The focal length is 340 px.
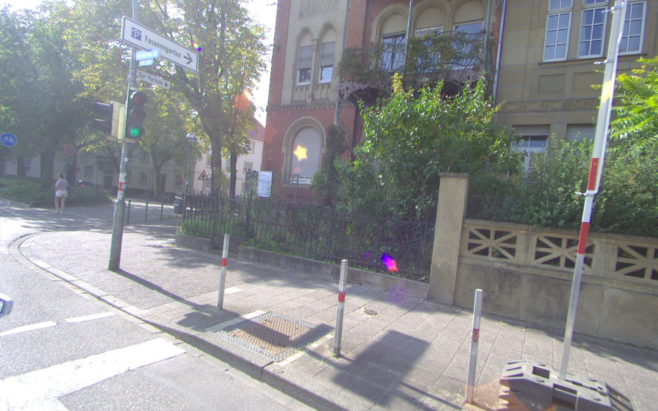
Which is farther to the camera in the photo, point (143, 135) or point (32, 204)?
point (32, 204)

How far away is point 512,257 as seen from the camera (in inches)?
200

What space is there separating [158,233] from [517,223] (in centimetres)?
1027

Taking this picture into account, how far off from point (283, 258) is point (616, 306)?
5394 millimetres

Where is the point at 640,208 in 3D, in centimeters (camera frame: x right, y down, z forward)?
(400, -8, 437)

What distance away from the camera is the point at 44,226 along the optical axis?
35.3 feet

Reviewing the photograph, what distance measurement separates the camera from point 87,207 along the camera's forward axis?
20.5 metres

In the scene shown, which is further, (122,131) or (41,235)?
(41,235)

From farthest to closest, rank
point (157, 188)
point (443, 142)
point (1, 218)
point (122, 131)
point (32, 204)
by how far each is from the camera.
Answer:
point (157, 188)
point (32, 204)
point (1, 218)
point (122, 131)
point (443, 142)

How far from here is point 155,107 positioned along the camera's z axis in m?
11.8

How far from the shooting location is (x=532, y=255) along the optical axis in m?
4.95

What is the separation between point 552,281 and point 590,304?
50 centimetres

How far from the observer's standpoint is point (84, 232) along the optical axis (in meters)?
10.1

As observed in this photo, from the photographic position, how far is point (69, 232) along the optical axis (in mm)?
10103

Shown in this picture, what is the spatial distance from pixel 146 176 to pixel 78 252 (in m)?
49.5

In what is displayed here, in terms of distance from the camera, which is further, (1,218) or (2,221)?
(1,218)

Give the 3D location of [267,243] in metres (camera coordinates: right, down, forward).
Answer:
(-1.39, 0.59, 7.39)

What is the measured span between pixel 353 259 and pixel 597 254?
12.4 feet

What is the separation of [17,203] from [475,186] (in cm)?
2190

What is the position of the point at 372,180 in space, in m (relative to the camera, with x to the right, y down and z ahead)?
(0.83, -0.65, 6.71)

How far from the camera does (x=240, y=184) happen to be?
4922cm

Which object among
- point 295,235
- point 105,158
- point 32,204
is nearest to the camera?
point 295,235

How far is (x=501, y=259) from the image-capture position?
17.0 ft
